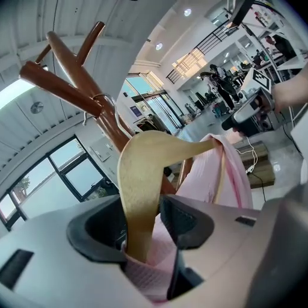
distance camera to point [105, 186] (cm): 145.9
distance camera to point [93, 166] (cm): 229.6
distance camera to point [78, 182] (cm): 195.1
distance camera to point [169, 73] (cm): 467.5
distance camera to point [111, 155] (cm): 191.1
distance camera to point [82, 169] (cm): 210.4
